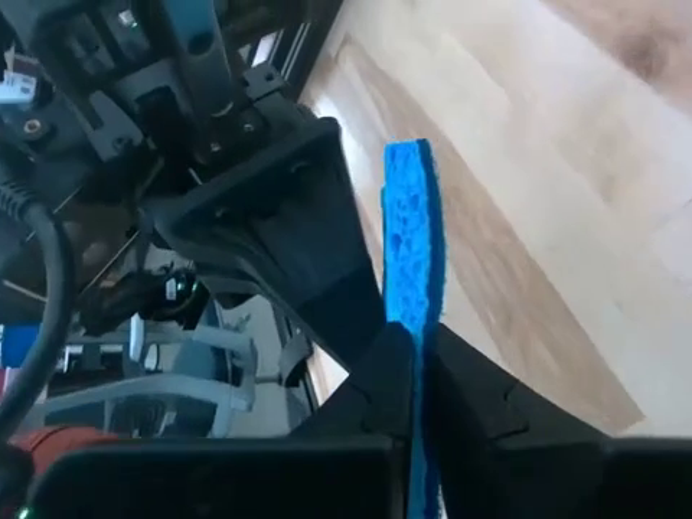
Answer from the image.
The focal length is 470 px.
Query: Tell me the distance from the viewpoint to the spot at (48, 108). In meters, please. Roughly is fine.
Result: 0.17 m
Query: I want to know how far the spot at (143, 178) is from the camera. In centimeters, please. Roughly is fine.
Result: 17 cm
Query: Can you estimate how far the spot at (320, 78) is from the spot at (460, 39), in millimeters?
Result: 196 mm
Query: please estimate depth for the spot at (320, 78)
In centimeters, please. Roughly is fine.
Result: 46 cm
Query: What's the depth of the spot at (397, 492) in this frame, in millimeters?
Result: 37 mm
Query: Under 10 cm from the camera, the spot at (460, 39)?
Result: No
